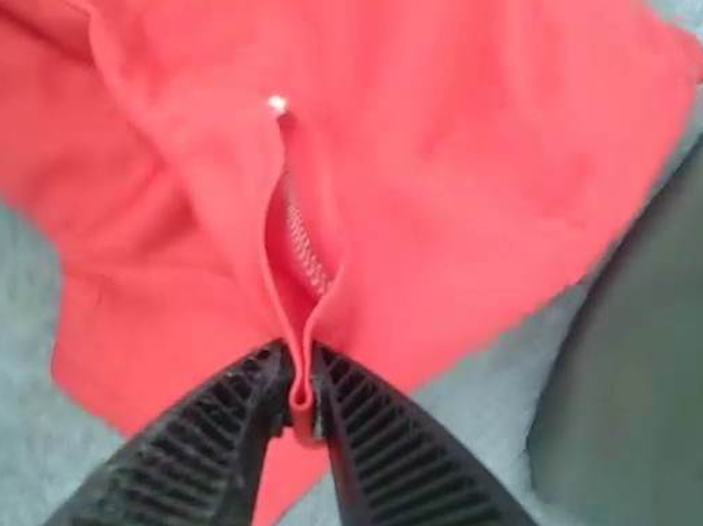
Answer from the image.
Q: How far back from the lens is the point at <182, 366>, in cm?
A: 21.0 centimetres
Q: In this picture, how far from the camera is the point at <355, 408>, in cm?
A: 11.5 centimetres
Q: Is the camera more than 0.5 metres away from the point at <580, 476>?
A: No
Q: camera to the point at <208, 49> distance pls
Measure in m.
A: 0.198 metres
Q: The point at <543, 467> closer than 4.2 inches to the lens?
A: No
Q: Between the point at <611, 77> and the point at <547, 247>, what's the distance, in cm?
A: 5.7 centimetres
